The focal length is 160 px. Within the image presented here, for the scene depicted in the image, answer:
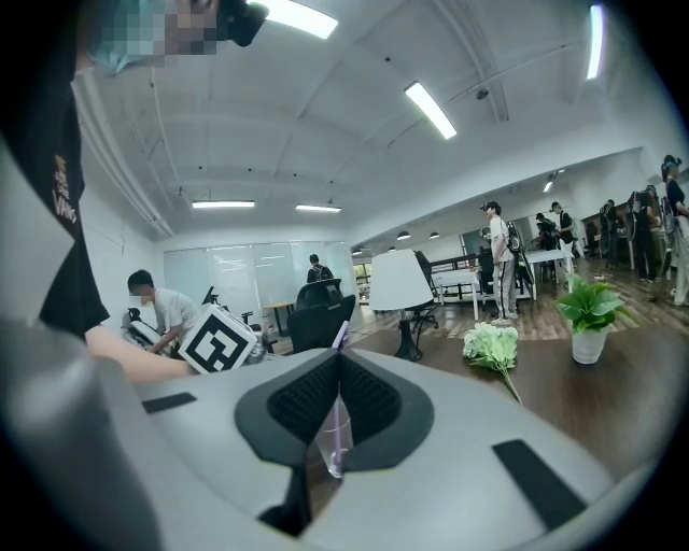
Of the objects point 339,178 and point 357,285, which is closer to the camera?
point 339,178

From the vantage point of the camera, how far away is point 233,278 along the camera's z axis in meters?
3.564

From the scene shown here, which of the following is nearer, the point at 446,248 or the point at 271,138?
the point at 271,138

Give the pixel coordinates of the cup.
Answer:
(334, 441)

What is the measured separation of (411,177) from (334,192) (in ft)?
7.165

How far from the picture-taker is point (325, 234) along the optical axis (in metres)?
5.281

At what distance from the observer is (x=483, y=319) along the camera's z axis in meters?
1.988

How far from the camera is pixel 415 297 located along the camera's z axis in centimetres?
44.5

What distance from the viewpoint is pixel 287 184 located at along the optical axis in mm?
3596

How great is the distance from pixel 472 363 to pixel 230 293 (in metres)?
4.402

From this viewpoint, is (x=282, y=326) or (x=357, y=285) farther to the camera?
(x=357, y=285)

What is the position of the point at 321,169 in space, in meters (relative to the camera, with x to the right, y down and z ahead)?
(-0.555, -2.565, 3.638)

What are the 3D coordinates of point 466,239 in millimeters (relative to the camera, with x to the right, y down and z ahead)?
(4047, -1094, 4574)

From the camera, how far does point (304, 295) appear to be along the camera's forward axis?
924mm

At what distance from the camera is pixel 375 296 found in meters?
0.517

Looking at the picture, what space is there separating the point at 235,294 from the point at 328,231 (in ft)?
11.174

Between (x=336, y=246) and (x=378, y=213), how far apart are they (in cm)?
176.2

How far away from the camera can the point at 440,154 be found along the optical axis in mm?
2811
